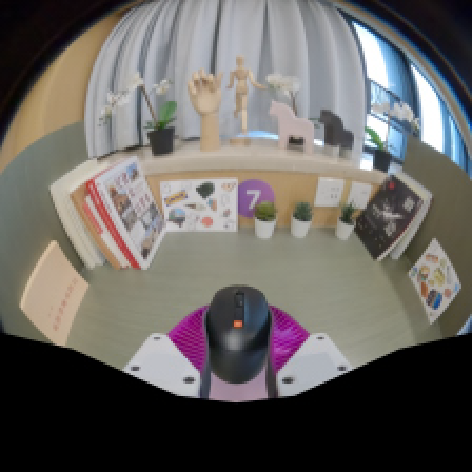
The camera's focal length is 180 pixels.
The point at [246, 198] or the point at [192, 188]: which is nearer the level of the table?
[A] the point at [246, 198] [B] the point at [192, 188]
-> [A] the point at [246, 198]
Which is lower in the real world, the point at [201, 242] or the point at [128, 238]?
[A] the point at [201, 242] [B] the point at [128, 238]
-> [A] the point at [201, 242]
